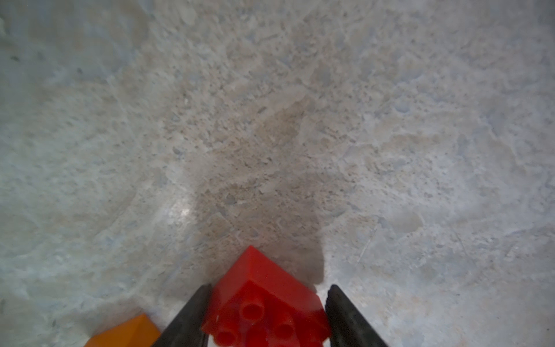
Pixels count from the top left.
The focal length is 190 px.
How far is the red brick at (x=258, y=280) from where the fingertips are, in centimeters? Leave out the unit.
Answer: 3.0
